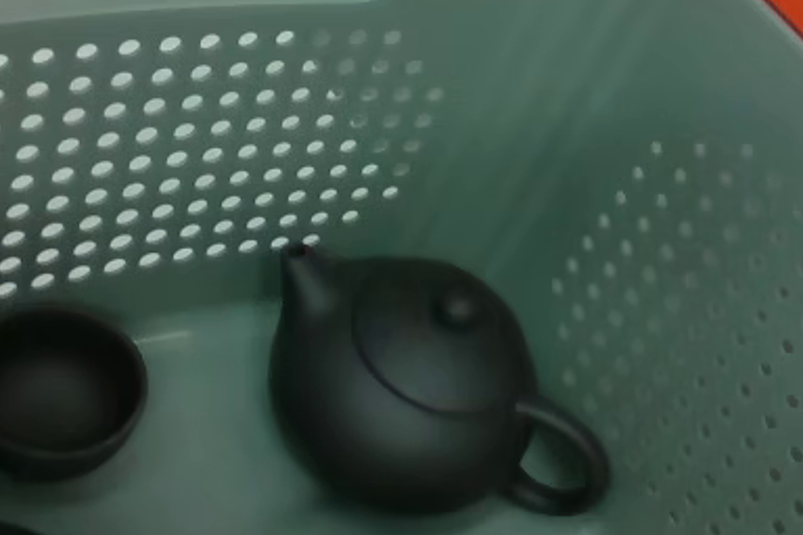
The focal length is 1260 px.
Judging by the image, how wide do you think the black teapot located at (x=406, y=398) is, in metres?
0.082

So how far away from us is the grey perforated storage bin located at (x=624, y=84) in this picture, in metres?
0.350

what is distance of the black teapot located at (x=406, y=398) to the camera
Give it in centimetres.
34.9

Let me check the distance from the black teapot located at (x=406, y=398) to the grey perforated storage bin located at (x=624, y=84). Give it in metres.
0.106

